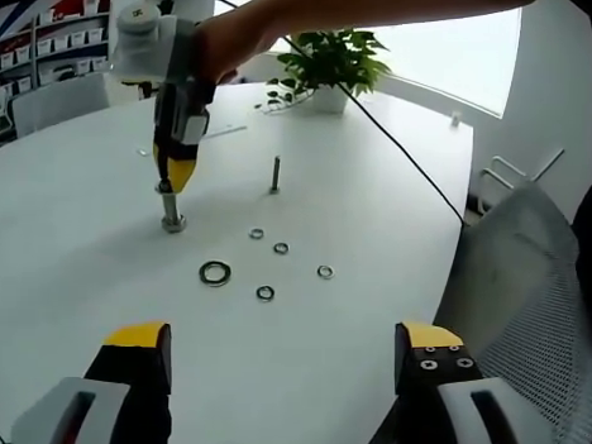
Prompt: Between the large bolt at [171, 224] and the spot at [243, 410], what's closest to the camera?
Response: The spot at [243, 410]

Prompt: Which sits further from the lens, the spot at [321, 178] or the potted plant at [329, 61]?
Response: The potted plant at [329, 61]

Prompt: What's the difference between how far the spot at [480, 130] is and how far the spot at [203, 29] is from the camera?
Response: 1.77 m

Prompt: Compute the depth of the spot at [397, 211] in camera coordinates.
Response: 0.43 m

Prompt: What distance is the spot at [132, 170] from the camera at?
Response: 0.43 m

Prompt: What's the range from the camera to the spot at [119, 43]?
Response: 0.15 m

